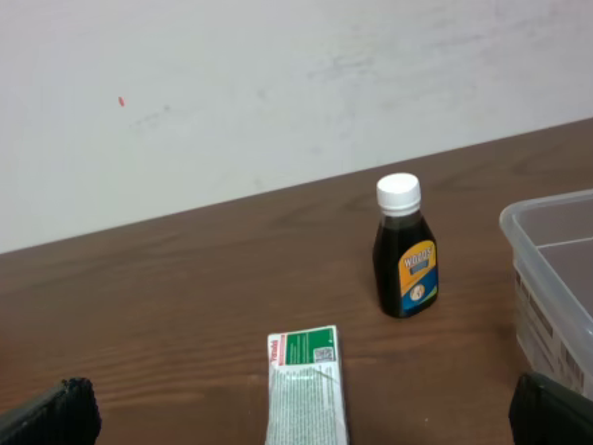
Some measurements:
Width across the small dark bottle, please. About 4.5 centimeters.
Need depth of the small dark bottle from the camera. About 31.6 centimeters.
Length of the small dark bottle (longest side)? About 11.2 centimeters.
